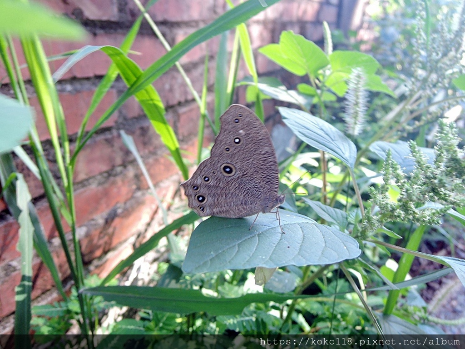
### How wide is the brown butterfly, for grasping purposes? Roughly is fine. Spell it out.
four centimetres

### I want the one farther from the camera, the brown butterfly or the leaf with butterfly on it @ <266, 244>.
the brown butterfly

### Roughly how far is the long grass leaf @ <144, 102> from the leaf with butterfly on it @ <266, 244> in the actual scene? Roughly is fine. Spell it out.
eight centimetres

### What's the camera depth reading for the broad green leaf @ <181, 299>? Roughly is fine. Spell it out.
sixteen centimetres

